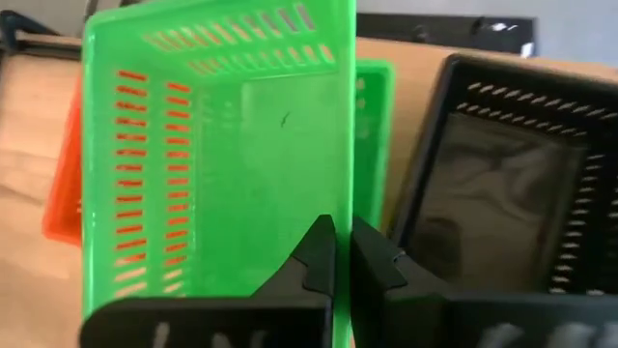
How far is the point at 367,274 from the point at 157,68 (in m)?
0.14

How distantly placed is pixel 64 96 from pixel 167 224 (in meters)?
0.49

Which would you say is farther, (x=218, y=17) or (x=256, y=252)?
(x=256, y=252)

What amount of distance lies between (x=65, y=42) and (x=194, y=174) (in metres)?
0.52

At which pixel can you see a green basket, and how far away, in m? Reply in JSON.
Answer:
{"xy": [213, 165], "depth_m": 0.178}

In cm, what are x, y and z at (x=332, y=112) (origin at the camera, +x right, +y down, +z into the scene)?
(1.2, -3.1, 15.9)

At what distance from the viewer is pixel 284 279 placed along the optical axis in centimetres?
6.1

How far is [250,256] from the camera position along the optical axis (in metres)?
0.17

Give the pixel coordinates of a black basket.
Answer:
(502, 184)

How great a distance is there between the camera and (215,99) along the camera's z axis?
17.7 centimetres

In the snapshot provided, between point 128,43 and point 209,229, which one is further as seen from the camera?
point 209,229

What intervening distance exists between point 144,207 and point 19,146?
21.36 inches

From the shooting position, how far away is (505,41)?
2.173 ft

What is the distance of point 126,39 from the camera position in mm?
138

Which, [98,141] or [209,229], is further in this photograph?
[209,229]

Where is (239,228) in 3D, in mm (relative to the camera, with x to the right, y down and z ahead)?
(-38, 31, 175)

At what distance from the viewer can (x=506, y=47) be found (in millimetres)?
660

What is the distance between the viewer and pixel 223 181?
0.18 m

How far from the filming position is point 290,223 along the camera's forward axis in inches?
6.58
